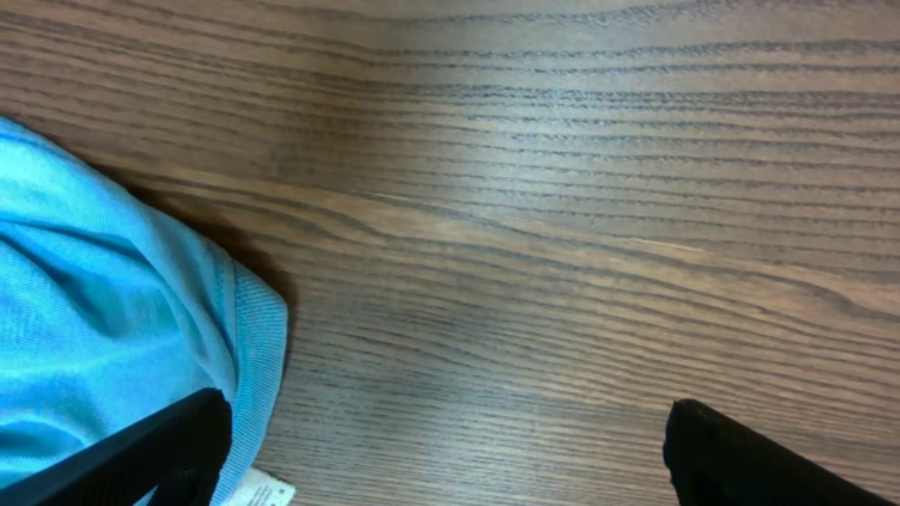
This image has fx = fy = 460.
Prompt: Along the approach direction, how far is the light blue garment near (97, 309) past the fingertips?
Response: Along where the gripper points, the separation between its tips and the light blue garment near (97, 309) is 3in.

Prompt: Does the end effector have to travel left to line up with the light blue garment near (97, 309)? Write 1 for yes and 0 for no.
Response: 1

